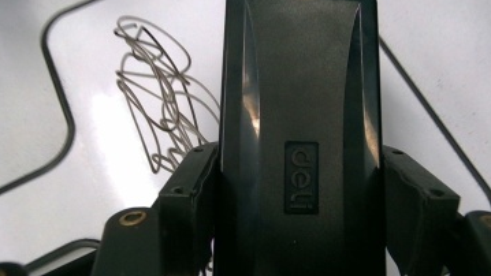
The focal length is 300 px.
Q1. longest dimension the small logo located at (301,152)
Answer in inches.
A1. 0.7 inches

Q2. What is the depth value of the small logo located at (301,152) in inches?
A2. 3.0 inches

